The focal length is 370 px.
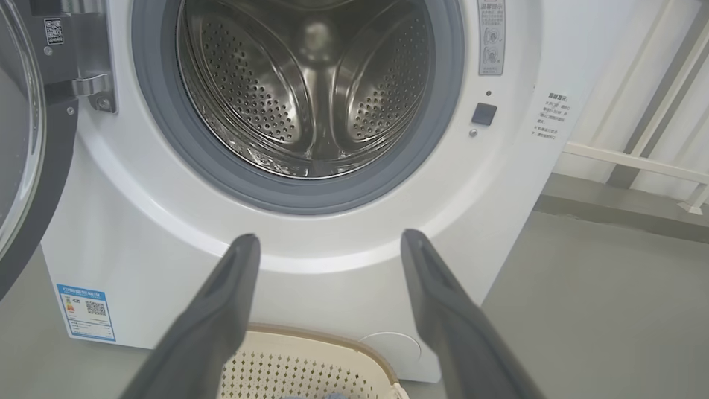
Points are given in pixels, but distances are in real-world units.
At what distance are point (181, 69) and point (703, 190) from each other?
160.8 centimetres

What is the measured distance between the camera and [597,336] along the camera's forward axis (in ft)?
2.640

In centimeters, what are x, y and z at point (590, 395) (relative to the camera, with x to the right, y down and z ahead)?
(41.9, 34.8, 67.5)

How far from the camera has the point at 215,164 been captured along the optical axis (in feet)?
1.316

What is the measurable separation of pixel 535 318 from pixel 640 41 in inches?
37.97

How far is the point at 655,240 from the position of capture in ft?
4.000

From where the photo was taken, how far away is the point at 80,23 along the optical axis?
11.18 inches

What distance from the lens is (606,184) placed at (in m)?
1.420

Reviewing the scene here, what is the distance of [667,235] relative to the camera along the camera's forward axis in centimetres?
126.0

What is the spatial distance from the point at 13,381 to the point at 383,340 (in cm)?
51.7

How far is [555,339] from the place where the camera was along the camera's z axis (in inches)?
30.49

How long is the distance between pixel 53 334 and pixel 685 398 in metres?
1.116

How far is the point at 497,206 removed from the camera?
42.6 cm

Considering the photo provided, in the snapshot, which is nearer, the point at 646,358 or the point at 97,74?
the point at 97,74

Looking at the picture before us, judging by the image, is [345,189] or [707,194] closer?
[345,189]

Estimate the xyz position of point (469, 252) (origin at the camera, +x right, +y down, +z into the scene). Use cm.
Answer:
(14.1, 6.6, 46.4)

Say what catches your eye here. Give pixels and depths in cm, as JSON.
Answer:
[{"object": "basket", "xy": [307, 341], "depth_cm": 50.3}, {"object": "machine", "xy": [124, 230], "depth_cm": 41.8}, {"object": "drum", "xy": [310, 65], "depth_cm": 64.3}, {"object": "hinge", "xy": [91, 36], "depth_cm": 29.7}]

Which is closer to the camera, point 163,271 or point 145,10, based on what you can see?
point 145,10
